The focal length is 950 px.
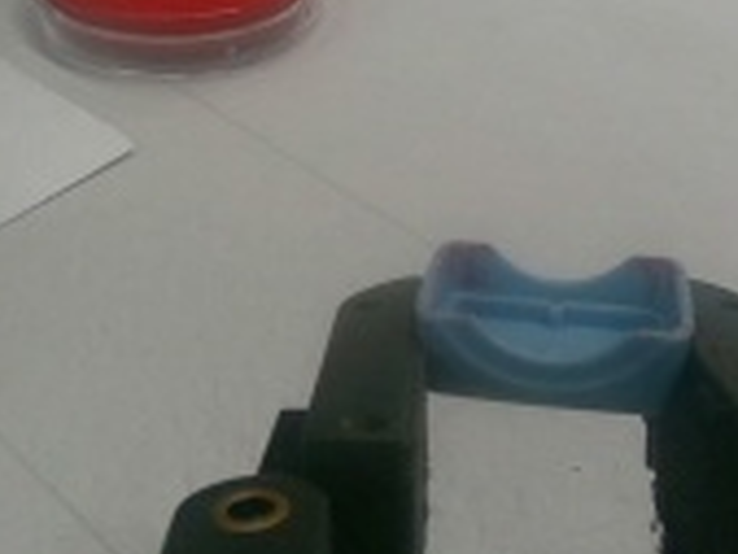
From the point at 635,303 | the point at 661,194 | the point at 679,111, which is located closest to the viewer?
the point at 635,303

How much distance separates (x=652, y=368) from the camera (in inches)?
3.15

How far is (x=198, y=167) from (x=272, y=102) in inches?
1.25

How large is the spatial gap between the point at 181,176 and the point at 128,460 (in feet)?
0.26

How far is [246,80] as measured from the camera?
0.837 ft

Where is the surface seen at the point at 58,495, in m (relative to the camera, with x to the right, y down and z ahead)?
(-0.051, 0.037, 0.163)

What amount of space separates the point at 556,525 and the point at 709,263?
80 millimetres

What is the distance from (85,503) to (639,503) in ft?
0.31

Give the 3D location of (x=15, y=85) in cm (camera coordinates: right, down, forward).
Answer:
(-8.9, -4.9, 25.1)

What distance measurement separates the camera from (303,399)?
0.18 m

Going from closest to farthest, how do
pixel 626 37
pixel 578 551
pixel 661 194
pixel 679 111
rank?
pixel 578 551, pixel 661 194, pixel 679 111, pixel 626 37

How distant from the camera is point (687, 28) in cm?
28.3

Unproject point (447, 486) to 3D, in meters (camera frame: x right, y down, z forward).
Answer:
(0.014, 0.037, 0.165)

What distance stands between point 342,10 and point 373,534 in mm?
238

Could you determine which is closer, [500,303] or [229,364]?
[500,303]

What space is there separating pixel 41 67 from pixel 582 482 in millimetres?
178

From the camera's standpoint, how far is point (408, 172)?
0.23 meters

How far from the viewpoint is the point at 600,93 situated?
0.839ft

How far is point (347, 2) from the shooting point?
0.29m

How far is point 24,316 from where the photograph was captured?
0.19 meters

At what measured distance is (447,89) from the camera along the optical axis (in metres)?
0.26

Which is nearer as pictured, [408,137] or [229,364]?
[229,364]

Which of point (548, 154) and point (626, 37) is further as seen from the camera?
point (626, 37)
